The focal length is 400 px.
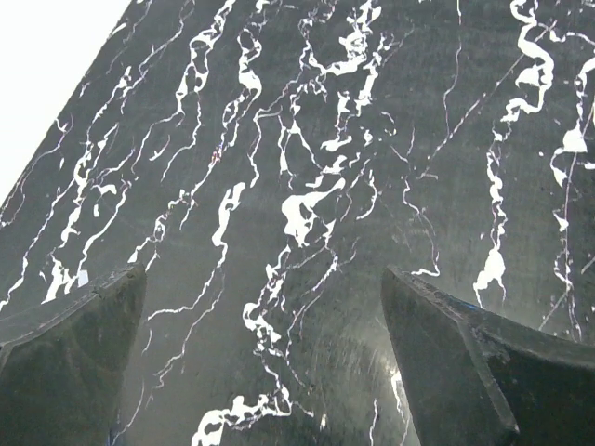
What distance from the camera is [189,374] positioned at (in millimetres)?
245

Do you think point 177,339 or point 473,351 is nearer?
point 473,351

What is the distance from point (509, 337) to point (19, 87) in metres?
0.42

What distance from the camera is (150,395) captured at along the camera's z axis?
243 millimetres

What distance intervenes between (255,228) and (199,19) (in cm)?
24.4

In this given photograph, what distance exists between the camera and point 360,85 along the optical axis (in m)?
0.33

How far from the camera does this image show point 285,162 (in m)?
0.30

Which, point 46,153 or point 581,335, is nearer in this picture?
point 581,335

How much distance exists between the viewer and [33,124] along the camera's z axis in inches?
14.29

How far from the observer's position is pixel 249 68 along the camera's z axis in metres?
0.35

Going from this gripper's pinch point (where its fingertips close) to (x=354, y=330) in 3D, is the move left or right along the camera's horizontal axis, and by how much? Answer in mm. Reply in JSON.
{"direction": "right", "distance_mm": 47}

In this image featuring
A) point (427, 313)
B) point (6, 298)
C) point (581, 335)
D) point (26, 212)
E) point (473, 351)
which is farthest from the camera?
point (26, 212)

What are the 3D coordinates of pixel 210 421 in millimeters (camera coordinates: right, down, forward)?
(-51, 117, 232)

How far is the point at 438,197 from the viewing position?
0.27m

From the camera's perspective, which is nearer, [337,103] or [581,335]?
[581,335]

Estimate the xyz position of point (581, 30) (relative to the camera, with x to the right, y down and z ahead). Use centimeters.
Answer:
(21.3, -14.5, 31.7)

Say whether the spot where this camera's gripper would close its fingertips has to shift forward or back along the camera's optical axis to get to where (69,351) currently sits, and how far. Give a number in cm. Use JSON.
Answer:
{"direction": "back", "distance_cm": 5.9}

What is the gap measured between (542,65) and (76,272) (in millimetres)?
379

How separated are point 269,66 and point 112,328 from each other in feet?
0.96

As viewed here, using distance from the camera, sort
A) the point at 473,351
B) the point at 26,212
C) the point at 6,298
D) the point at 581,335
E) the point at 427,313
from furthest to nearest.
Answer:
the point at 26,212
the point at 6,298
the point at 581,335
the point at 427,313
the point at 473,351

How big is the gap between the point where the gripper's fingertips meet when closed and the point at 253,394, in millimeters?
121

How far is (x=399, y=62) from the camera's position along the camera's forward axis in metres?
0.33

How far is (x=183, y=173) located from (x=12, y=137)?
177mm

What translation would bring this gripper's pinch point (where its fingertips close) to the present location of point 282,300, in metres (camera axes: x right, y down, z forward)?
(0.003, 0.031, 0.110)

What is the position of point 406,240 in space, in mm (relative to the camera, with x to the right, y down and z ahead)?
(70, 11, 264)

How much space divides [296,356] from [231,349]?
0.136 feet

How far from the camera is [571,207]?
0.26 m
